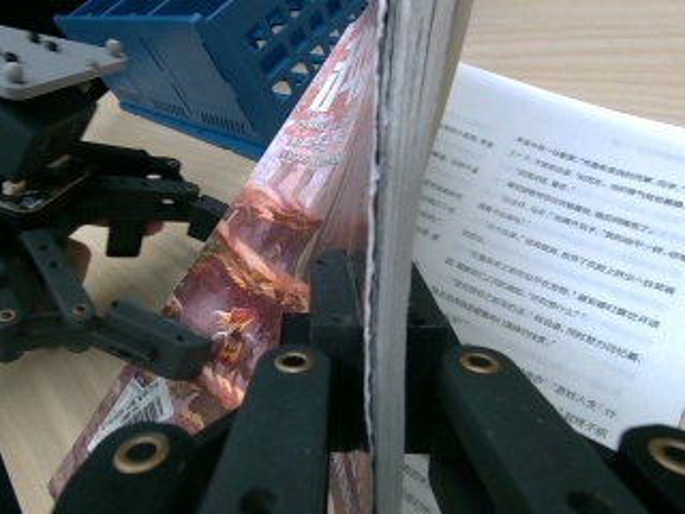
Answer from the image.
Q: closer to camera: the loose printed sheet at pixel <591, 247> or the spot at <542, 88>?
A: The loose printed sheet at pixel <591, 247> is nearer.
